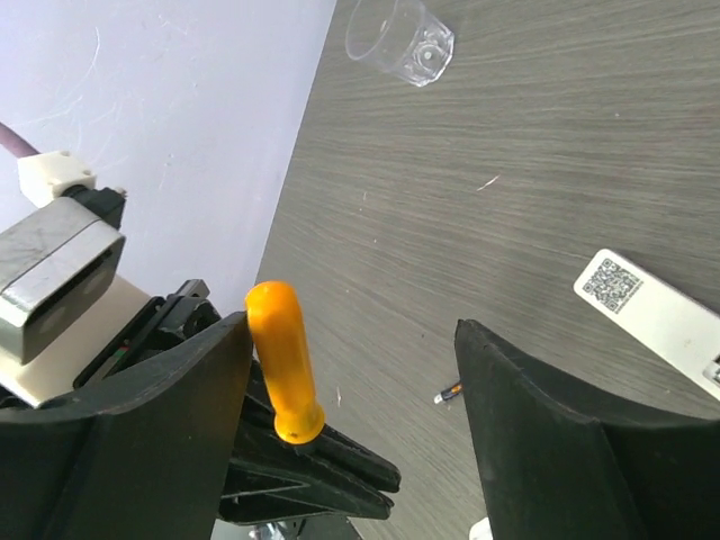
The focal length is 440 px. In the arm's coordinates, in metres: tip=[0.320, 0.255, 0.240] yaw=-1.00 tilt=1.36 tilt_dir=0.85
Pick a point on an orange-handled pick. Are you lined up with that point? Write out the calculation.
Orange-handled pick: pixel (276, 325)
Where the gripper would land if lowered vertically: (631, 372)
Gap right in the image ~ 0.006 m (measured in the arm's xy plane; from this camera angle, the point appears left of the landing spot)
Gap up in the image ~ -0.007 m (measured in the arm's xy plane; from this camera angle, the point appears above the landing spot)
Image right, in the arm's axes = (cos(yaw), sin(yaw)) = (cos(-1.00), sin(-1.00)) = (0.540, -0.841)
Image up, in the arm's axes = (-sin(yaw), cos(yaw)) = (0.841, 0.540)
Move = gap right * image right + gap up * image up = 0.006 * (0.540, -0.841) + (-0.007) * (0.841, 0.540) = (-0.003, -0.009) m
New position = tip + move = (0.320, 0.255) + (-0.003, -0.009) = (0.317, 0.246) m
Distance to move = sqrt((-0.003)**2 + (-0.009)**2) = 0.009 m
Lined up (within 0.02 m)? 0.009 < 0.02, so yes
